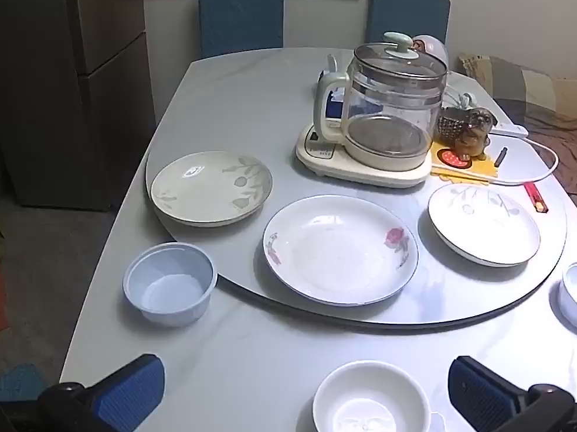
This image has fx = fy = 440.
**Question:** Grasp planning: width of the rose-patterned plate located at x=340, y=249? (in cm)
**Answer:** roughly 20.2 cm

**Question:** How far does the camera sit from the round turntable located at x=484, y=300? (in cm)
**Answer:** It's 56.7 cm away.

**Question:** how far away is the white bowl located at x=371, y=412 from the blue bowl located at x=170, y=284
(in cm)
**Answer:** It comes to 31.2 cm.

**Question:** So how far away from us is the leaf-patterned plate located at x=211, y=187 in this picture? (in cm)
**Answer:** Estimated at 70.9 cm.

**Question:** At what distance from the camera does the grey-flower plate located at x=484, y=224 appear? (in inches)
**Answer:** 26.9 in from the camera.

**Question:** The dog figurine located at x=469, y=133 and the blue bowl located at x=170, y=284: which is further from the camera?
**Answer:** The dog figurine, I'd say.

